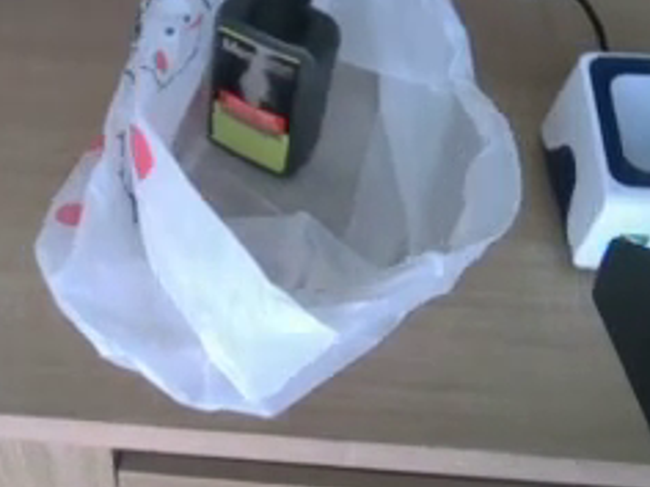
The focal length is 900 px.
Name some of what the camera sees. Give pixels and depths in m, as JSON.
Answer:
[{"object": "shopping bag", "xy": [185, 287], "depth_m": 0.419}]

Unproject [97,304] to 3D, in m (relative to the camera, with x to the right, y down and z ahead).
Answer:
(-0.109, 0.029, 0.431)

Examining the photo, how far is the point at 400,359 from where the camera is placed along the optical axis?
489 millimetres

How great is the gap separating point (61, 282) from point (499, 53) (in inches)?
14.04

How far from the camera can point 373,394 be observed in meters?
0.47

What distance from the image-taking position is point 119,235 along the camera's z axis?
44.9cm

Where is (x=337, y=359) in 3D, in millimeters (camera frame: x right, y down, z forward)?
(4, 56, 449)

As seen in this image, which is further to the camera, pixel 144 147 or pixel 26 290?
pixel 26 290

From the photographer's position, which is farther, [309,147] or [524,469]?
[309,147]

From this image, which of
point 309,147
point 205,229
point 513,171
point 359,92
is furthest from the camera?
point 359,92

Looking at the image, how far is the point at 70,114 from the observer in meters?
0.56

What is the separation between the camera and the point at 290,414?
1.493 ft

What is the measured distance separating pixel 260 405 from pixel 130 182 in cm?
12.6

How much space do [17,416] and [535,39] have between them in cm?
43.3

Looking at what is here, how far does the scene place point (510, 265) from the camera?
1.781 feet

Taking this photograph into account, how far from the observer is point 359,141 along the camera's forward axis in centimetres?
57.6

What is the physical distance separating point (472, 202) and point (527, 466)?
0.14 metres

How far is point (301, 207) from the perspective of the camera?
1.769ft
